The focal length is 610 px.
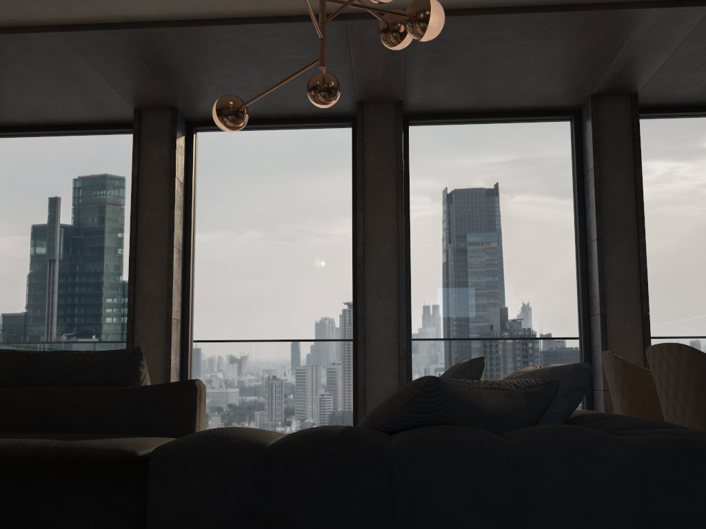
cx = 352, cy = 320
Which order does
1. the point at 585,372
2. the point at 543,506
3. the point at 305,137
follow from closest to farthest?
the point at 543,506, the point at 585,372, the point at 305,137

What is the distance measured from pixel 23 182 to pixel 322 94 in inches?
140

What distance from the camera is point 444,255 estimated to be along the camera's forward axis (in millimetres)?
5221

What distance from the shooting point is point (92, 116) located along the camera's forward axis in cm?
536

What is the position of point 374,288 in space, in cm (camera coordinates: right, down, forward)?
(17, -26, 496)

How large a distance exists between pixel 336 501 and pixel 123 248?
4929 millimetres

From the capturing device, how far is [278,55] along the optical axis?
4.36 meters

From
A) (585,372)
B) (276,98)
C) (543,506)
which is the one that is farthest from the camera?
(276,98)

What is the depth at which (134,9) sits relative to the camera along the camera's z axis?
3.90 metres

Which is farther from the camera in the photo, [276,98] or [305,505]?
[276,98]

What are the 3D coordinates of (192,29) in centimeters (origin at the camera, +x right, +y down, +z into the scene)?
(-106, -193, 403)

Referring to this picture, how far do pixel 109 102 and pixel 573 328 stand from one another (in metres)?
4.31

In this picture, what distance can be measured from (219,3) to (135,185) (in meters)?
1.86

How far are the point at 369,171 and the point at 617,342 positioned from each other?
95.1 inches

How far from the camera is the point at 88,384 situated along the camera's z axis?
1362 millimetres

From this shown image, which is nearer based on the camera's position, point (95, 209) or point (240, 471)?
point (240, 471)

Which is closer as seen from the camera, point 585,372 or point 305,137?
point 585,372

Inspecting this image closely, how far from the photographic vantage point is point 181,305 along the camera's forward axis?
17.2 ft

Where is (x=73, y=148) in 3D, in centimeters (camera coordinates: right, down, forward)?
(-254, -156, 553)

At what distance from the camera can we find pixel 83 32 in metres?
4.05

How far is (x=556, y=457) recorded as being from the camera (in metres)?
1.01

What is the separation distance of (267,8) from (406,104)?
161cm

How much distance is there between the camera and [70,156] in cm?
552
